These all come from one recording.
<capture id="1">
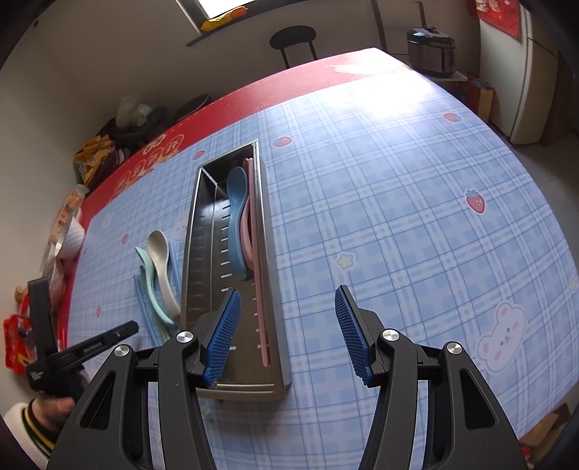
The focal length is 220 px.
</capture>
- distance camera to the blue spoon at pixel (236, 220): 24 cm
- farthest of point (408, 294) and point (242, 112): point (242, 112)
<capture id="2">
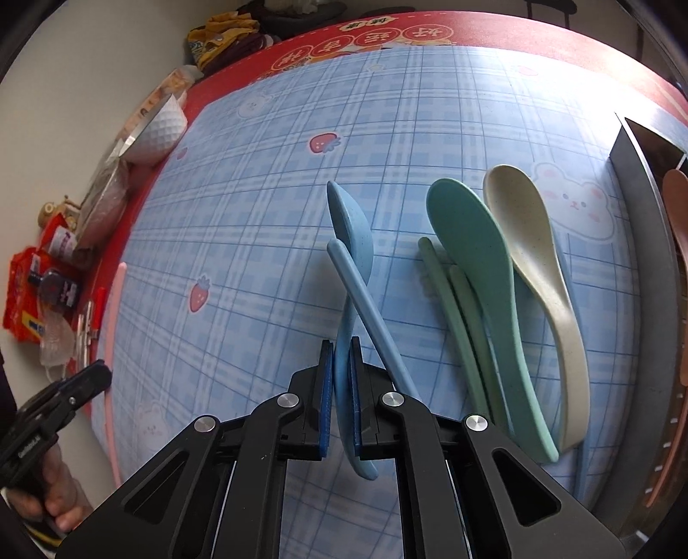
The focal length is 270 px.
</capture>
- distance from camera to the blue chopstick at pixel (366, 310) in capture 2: 10 cm
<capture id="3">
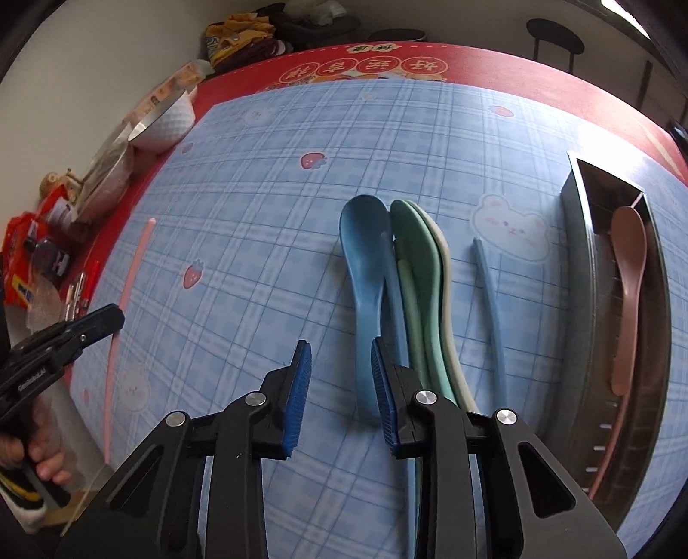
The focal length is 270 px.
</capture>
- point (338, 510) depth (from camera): 12 cm
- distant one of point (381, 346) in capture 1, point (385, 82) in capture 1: point (385, 82) in capture 1
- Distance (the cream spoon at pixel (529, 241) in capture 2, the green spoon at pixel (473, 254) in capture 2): 3 cm
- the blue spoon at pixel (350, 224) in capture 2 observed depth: 11 cm
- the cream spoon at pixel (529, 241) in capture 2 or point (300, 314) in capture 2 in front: the cream spoon at pixel (529, 241) in capture 2
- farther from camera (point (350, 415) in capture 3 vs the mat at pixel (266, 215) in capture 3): the mat at pixel (266, 215) in capture 3
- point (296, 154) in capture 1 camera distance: 29 cm
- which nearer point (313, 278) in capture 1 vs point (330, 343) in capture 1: point (330, 343) in capture 1
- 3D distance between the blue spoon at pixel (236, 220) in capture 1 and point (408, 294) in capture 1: 19 cm
